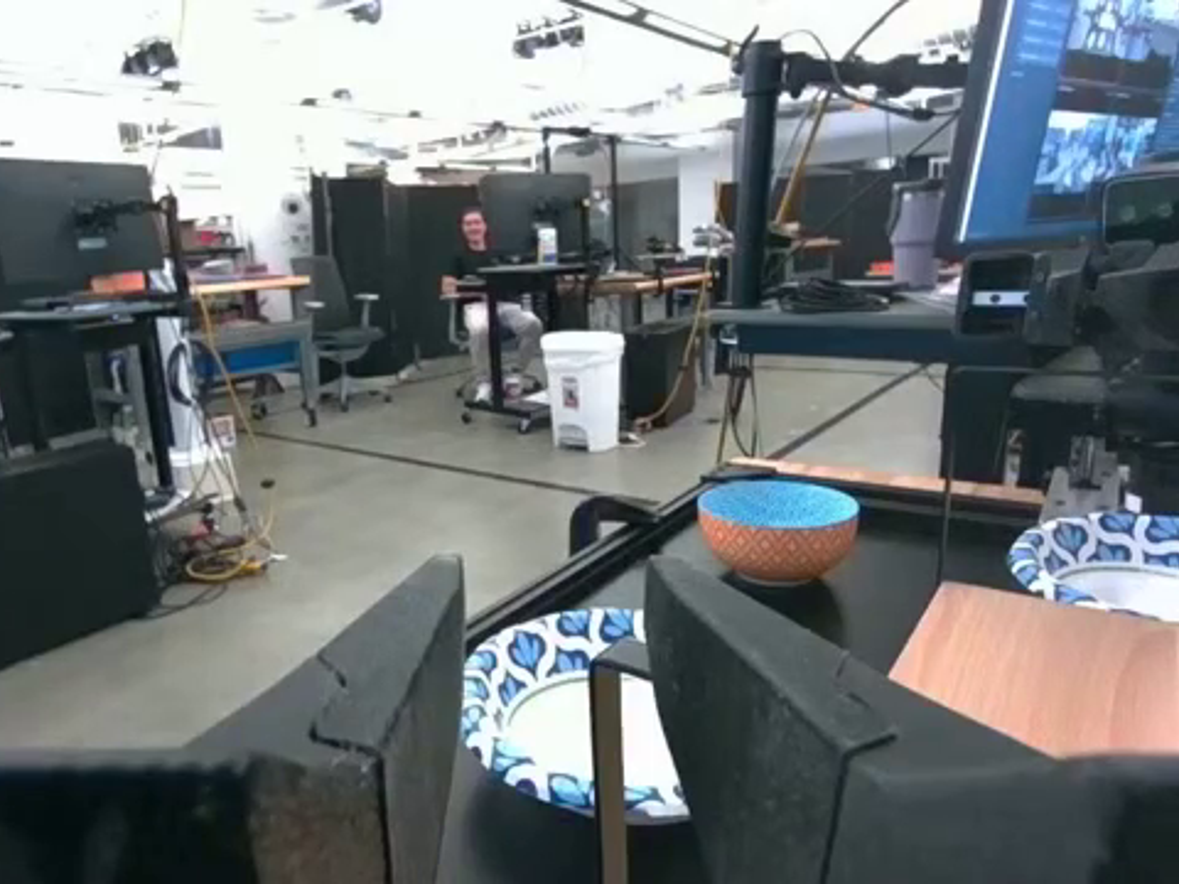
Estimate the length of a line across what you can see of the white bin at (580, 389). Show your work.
Real size ≈ 36.1 cm
Edge pixels: (548, 390), (620, 390)
Apparent size = 620 - 548 = 72 px
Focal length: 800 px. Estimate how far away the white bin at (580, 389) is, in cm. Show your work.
Distance from the camera = focal length · real size / apparent size = 800 · 36.1 / 72 = 401.1 cm
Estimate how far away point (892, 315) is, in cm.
104.7
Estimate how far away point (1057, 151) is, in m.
0.93
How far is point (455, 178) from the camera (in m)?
5.66
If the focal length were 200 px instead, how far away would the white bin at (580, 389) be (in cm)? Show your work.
Distance from the camera = focal length · real size / apparent size = 200 · 36.1 / 72 = 100.3 cm
